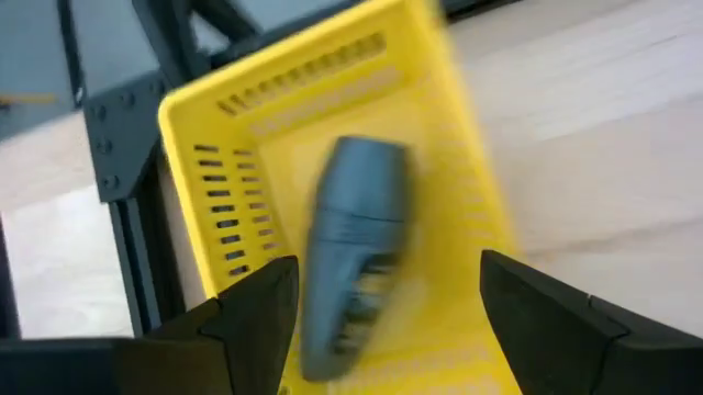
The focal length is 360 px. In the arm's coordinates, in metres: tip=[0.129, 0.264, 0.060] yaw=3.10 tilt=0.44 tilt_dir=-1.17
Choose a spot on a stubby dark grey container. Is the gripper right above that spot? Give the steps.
Stubby dark grey container: at (357, 230)
Where the gripper would land: (397, 252)
Error right in the image: about -0.014 m
Error up in the image: about 0.009 m
Image right, in the arm's axes = (cos(yaw), sin(yaw)) = (cos(3.10), sin(3.10)) = (-0.999, 0.042)
Image up, in the arm's axes = (-sin(yaw), cos(yaw)) = (-0.042, -0.999)
Move = error right * image right + error up * image up = -0.014 * (-0.999, 0.042) + 0.009 * (-0.042, -0.999) = (0.014, -0.010) m
Goal = tip + move = (0.129, 0.264) + (0.014, -0.010) = (0.143, 0.254) m
Length of the move = sqrt(0.014^2 + (-0.010)^2) = 0.017 m
Lined up (within 0.02 m)? 0.017 < 0.02, so yes
